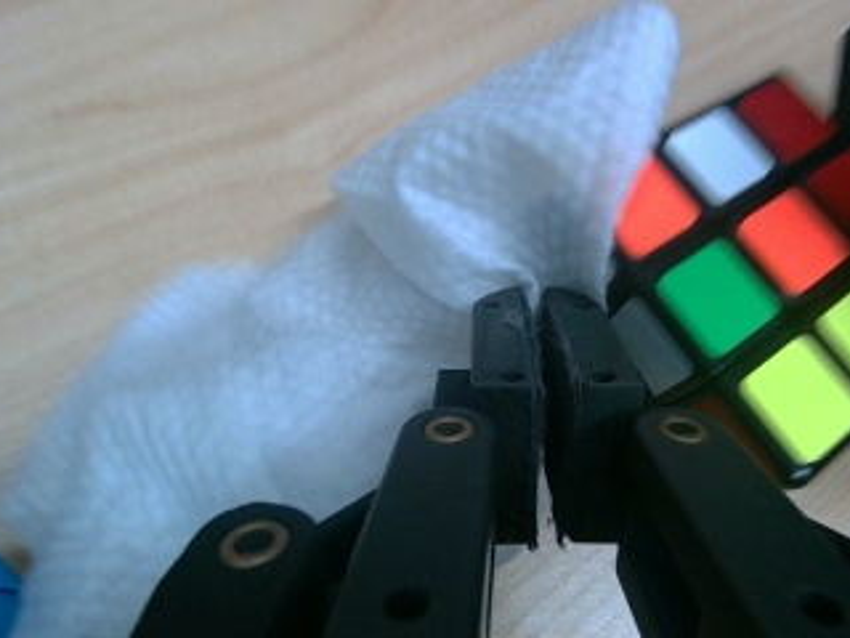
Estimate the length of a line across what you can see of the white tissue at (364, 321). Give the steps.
Real span ≈ 13.8 cm
Endpoints: (27, 547), (657, 126)
Span in pixels = √((657 - 27)² + (547 - 126)²) = 758 px
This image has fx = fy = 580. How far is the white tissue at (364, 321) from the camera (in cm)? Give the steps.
Distance = focal length × real span / span in pixels = 580 × 13.8 / 758 = 10.6 cm
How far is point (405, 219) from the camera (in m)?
0.099
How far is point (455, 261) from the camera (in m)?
0.097
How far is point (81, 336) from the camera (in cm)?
12.7
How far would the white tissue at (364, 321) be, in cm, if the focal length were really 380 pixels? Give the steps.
Distance = focal length × real span / span in pixels = 380 × 13.8 / 758 = 6.9 cm
